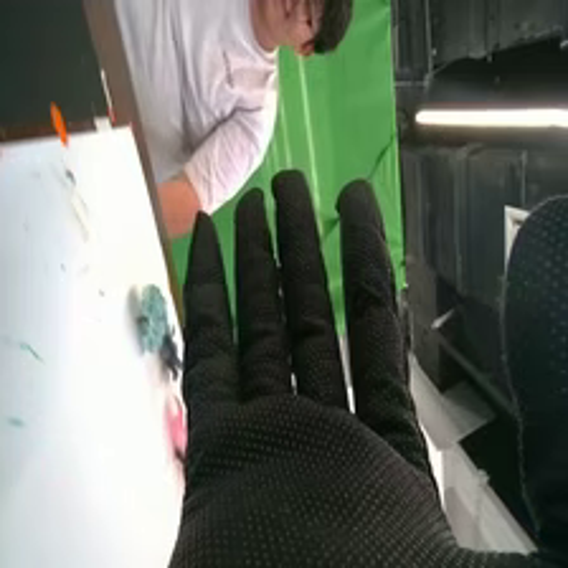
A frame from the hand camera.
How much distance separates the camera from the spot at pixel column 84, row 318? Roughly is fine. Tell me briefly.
Roughly 232 mm from the viewpoint.
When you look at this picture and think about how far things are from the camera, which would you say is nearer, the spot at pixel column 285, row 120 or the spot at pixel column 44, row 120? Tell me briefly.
The nearer one is the spot at pixel column 44, row 120.
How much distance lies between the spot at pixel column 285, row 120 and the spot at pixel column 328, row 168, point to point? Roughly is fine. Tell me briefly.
My estimate is 211 mm.
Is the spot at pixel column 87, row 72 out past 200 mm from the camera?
yes
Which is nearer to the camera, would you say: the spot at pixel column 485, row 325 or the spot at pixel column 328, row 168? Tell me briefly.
The nearer one is the spot at pixel column 328, row 168.
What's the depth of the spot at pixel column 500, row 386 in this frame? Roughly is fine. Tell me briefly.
It's 1818 mm away.
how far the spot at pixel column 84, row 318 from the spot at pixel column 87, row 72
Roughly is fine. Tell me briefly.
Just about 167 mm.
